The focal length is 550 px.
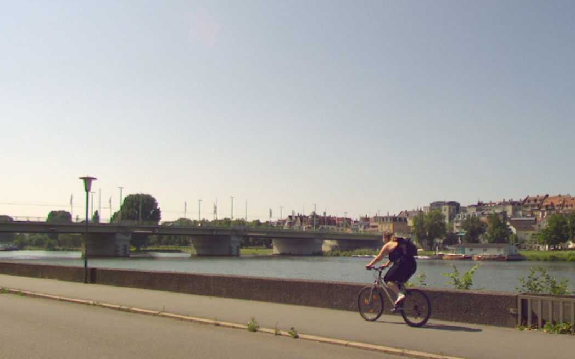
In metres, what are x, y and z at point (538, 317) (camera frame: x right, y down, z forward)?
(4.31, 2.30, 8.88)

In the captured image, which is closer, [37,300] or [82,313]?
[82,313]

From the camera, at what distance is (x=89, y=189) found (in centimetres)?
2181

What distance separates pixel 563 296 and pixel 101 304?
11.8m

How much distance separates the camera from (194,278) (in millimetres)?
16653

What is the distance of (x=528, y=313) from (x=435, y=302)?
1.63 meters

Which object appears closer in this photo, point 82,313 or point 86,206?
point 82,313

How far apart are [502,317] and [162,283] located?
1139 cm

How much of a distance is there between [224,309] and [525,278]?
710 centimetres

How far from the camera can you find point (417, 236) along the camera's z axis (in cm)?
956

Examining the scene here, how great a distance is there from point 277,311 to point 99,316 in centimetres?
428

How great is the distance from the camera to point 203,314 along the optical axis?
41.2 ft

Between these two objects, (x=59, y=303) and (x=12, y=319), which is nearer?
(x=12, y=319)

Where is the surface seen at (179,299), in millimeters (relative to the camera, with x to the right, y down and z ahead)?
(-3110, 3438, 16236)

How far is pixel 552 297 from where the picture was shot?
35.2 feet

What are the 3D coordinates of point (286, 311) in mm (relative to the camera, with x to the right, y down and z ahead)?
(5, 2992, 12642)

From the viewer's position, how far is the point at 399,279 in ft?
31.9

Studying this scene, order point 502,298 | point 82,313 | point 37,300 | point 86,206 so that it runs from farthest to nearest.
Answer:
point 86,206 → point 37,300 → point 82,313 → point 502,298

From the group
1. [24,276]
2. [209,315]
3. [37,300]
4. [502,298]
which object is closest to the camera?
[502,298]

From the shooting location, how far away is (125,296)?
18237 millimetres

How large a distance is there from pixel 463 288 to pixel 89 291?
15.0 metres

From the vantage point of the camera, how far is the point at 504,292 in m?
9.54

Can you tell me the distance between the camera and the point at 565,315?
27.7 feet
